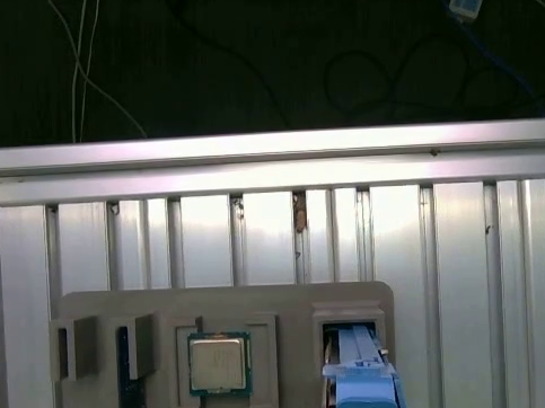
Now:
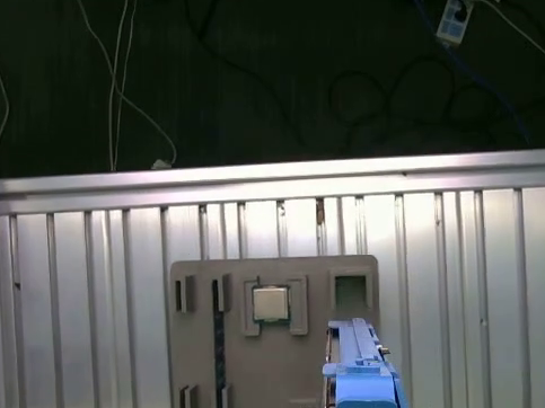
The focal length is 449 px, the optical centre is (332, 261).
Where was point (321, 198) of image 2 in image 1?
[301, 191]
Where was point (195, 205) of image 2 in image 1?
[101, 202]
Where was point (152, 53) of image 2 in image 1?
[121, 30]
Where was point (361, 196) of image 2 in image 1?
[366, 188]
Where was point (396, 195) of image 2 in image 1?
[422, 186]
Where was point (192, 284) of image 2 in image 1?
[93, 332]
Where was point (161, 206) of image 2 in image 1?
[48, 204]
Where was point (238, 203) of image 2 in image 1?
[169, 198]
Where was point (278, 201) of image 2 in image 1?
[233, 195]
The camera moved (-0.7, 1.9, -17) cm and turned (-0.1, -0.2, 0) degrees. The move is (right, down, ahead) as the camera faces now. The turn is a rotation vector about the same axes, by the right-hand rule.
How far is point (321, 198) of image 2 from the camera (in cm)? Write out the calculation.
In image 1: (301, 191)
Lens distortion: small
Corrected for the turn = (301, 191) rotated by (0.1, 0.2, 0) degrees = (303, 190)
Shift in x = 303 - 321 = -18 px
Pixels from centre = 303 - 332 = -29 px
Depth = (focal length * move right - pixels from centre * move ahead) / shift = (449 * (-0.7) - (-29) * (-17)) / (-18) = (-314.3 - 493) / (-18) = -807.3 / (-18) = 44.8 cm
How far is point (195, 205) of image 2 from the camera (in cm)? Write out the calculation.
In image 1: (101, 202)
Lens distortion: small
Corrected for the turn = (101, 202) rotated by (0.1, 0.2, 0) degrees = (103, 201)
Shift in x = 103 - 195 = -92 px
Pixels from centre = 103 - 332 = -229 px
Depth = (focal length * move right - pixels from centre * move ahead) / shift = (449 * (-0.7) - (-229) * (-17)) / (-92) = (-314.3 - 3893) / (-92) = -4207.3 / (-92) = 45.7 cm
